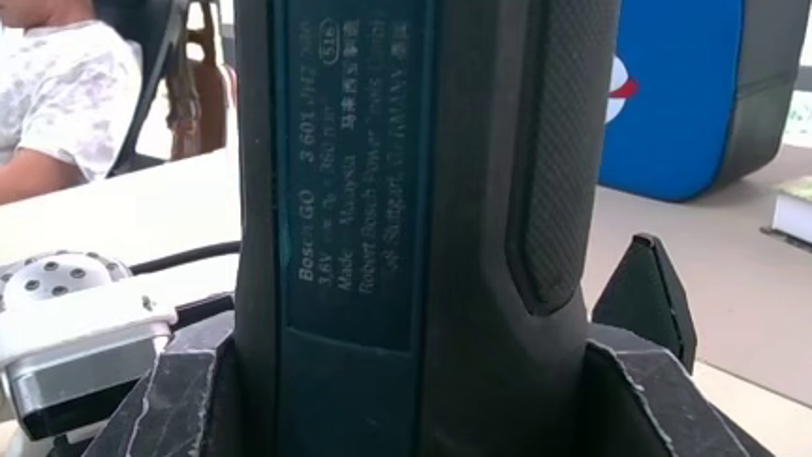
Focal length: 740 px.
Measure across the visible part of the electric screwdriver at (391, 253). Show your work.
True span ≈ 3.2 cm
Edge pixels: (243, 253), (583, 253)
Span in the image = 583 - 243 = 340 px
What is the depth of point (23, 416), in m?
0.172
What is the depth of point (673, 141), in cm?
55.9
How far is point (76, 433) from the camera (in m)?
0.190
